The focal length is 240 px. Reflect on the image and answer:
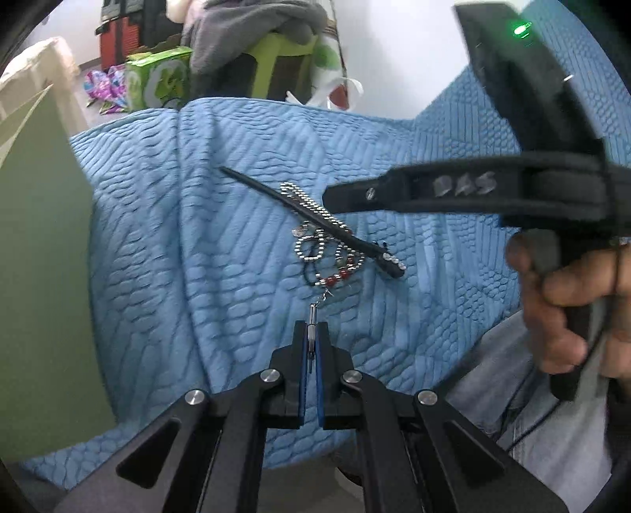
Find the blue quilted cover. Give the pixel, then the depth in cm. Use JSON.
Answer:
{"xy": [189, 245], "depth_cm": 14.0}

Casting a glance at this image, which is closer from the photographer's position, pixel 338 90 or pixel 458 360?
pixel 458 360

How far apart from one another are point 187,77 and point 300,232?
28.49 inches

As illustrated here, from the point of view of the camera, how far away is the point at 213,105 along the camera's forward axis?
219 mm

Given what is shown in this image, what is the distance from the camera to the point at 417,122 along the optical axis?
1.106 ft

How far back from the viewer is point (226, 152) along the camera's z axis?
7.73 inches

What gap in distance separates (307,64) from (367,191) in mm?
711

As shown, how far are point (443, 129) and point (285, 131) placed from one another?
261 millimetres

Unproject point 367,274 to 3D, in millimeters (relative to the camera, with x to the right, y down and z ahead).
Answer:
(46, 8, 194)

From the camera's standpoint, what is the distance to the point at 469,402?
0.174 meters

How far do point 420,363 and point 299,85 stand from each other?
2.599 feet

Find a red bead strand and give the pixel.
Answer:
[337, 276]

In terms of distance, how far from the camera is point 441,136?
0.313m

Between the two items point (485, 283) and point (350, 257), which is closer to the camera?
point (350, 257)

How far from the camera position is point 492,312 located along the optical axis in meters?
0.244

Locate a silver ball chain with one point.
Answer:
(312, 205)

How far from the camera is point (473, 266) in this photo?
26.4 cm

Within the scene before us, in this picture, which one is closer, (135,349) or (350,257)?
(135,349)

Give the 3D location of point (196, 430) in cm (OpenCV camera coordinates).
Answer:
(-3.2, 4.6, 5.0)

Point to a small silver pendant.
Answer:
(312, 316)

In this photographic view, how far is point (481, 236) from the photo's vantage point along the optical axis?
287 millimetres
